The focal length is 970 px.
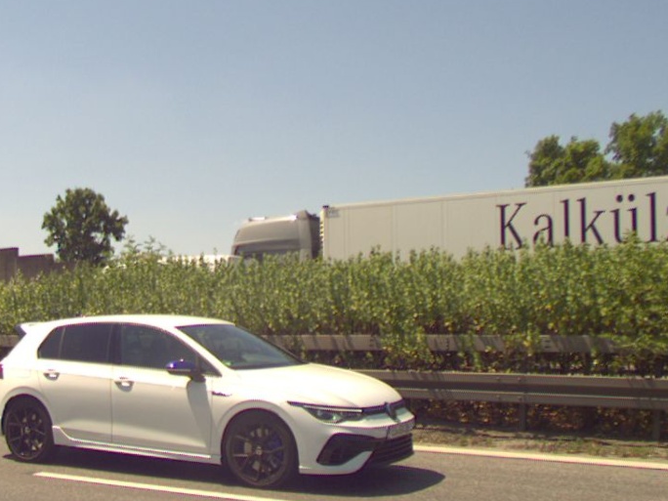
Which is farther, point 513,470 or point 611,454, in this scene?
point 611,454

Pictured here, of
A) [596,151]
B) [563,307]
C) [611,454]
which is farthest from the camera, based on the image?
[596,151]

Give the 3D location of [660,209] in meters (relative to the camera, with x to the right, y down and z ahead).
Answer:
(6.34, -0.77, 21.96)

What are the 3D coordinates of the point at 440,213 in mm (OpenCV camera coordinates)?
(2293, -809, 23773)

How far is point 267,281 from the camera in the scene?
13.4 meters

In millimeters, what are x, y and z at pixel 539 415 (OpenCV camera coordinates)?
(2215, 1822, 11751)

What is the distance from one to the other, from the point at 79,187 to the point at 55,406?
3932cm

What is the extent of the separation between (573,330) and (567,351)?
201 centimetres

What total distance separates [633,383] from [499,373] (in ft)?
4.24

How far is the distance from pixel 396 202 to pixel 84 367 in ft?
50.6

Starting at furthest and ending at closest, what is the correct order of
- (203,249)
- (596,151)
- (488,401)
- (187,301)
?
1. (596,151)
2. (203,249)
3. (187,301)
4. (488,401)

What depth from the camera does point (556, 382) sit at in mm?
11186

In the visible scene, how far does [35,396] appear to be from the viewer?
29.9ft

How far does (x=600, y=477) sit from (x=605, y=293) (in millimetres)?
2808

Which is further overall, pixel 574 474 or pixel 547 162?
pixel 547 162

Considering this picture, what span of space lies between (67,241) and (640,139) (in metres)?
26.1

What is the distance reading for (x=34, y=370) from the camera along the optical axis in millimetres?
9287

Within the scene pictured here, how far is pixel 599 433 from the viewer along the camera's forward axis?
36.8 feet

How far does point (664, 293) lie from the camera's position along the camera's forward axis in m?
11.2

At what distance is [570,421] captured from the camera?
11.7 metres

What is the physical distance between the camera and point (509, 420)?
1179 centimetres

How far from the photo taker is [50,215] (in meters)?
46.1

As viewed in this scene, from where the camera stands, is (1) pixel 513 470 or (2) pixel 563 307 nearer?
(1) pixel 513 470
